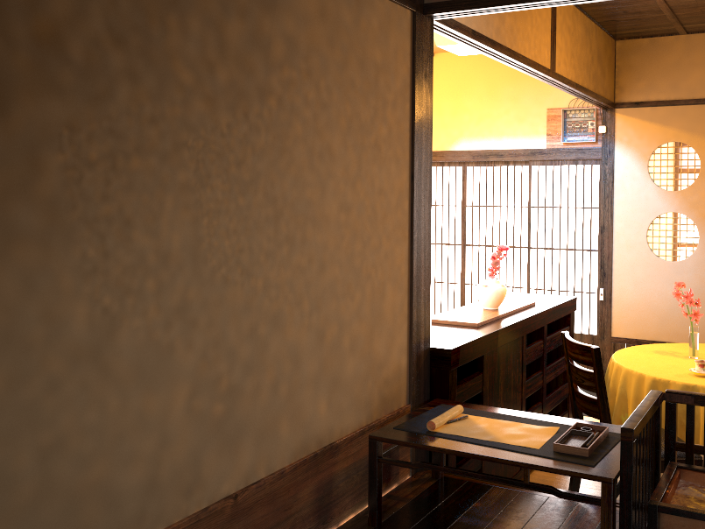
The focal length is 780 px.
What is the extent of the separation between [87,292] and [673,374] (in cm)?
340

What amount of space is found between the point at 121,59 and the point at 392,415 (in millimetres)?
1901

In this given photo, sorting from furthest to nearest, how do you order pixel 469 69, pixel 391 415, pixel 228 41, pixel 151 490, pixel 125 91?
pixel 469 69
pixel 391 415
pixel 228 41
pixel 151 490
pixel 125 91

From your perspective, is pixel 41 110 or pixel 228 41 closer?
pixel 41 110

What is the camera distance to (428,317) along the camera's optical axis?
3.50 m

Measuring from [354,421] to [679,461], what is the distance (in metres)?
1.73

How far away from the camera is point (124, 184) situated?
194 cm

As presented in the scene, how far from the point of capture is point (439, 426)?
2944 mm

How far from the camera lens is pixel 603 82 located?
20.6ft

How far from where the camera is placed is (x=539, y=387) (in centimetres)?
473

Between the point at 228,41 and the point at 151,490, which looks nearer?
the point at 151,490

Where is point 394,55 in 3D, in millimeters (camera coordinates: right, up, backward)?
(172, 855, -3129)

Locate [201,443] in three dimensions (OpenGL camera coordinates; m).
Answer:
(-0.43, -0.51, -2.25)

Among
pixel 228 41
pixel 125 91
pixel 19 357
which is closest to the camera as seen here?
pixel 19 357

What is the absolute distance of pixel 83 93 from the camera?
1.82 metres

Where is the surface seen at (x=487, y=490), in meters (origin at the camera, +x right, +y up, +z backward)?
(0.56, -0.93, -3.26)

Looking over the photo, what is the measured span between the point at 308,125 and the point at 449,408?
52.8 inches

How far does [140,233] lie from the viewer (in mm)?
1999

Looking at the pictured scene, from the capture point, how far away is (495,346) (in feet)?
13.0

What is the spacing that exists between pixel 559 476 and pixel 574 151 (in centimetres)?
324

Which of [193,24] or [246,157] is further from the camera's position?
[246,157]

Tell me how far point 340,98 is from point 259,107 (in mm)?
482

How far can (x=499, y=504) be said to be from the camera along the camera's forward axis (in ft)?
10.2
